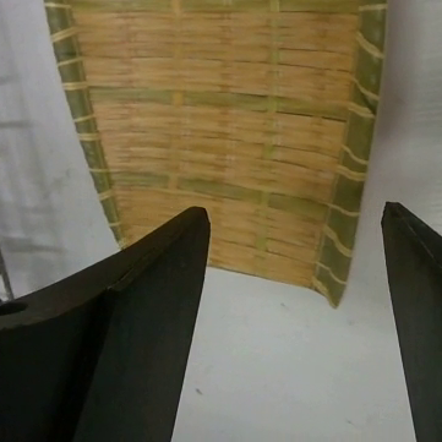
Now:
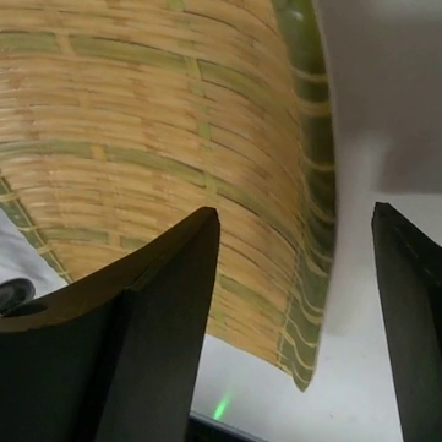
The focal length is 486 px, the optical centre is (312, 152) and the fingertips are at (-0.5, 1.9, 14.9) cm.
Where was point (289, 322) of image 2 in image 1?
[328, 227]
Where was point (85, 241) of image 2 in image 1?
[145, 186]
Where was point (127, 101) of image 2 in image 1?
[213, 47]
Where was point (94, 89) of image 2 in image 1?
[188, 41]
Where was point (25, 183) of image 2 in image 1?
[109, 126]
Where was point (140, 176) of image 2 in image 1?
[209, 115]
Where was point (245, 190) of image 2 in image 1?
[303, 98]
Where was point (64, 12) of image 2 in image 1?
out of view
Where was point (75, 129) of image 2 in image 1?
[164, 78]
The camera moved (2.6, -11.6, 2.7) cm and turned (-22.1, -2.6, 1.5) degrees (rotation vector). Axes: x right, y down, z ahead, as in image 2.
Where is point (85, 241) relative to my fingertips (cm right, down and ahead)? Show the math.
Same point in image 1: (145, 186)
Lens distortion: small
With the camera's turn undone = (145, 186) rotated by (22.1, 2.6, -1.5) degrees = (161, -2)
Disparity in y = -2 - 241 = -243 px
Pixels from centre = -2 - 152 = -154 px
Depth = (focal length * move down - pixels from centre * move ahead) / disparity = (486 * (-11.6) - (-154) * 2.7) / (-243) = (-5637.6 - (-415.8)) / (-243) = -5221.8 / (-243) = 21.5 cm
Right of the camera = (x - centre x) * depth / focal length = (85 - 312) * 21.5 / 486 = -10.0 cm
Down from the camera = (y - centre y) * depth / focal length = (241 - 152) * 21.5 / 486 = 3.9 cm
From the fingertips = (right, down, depth) - fingertips = (-10.0, 3.9, 21.5) - (-0.5, 1.9, 14.9) = (-9.5, 2.0, 6.6) cm
Between the fingers? no
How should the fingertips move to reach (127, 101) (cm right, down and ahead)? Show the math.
Same point in image 1: (213, 47)
Lens distortion: small
With the camera's turn undone = (213, 47) rotated by (22.1, 2.6, -1.5) degrees = (214, -174)
Disparity in y = -174 - 101 = -275 px
Pixels from centre = -174 - 152 = -326 px
Depth = (focal length * move down - pixels from centre * move ahead) / disparity = (486 * (-11.6) - (-326) * 2.7) / (-275) = (-5637.6 - (-880.2)) / (-275) = -4757.4 / (-275) = 17.3 cm
Right of the camera = (x - centre x) * depth / focal length = (127 - 312) * 17.3 / 486 = -6.6 cm
Down from the camera = (y - centre y) * depth / focal length = (101 - 152) * 17.3 / 486 = -1.8 cm
From the fingertips = (right, down, depth) - fingertips = (-6.6, -1.8, 17.3) - (-0.5, 1.9, 14.9) = (-6.1, -3.7, 2.4) cm
Between the fingers? no
